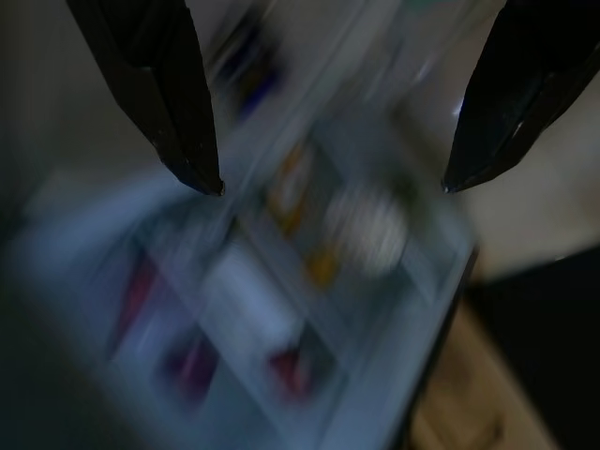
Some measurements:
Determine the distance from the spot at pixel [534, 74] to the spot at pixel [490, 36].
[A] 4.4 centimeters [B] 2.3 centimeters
[B]
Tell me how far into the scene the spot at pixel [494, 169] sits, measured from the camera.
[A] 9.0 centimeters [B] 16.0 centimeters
[A]
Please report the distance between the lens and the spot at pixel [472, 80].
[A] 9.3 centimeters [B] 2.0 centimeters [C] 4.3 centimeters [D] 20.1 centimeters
[A]
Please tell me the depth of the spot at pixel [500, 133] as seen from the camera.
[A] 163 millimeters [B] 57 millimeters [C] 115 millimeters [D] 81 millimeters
[D]
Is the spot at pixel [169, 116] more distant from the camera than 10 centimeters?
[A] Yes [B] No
[B]
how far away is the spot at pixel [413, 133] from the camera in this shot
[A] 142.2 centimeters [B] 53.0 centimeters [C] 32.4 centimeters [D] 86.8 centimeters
[D]
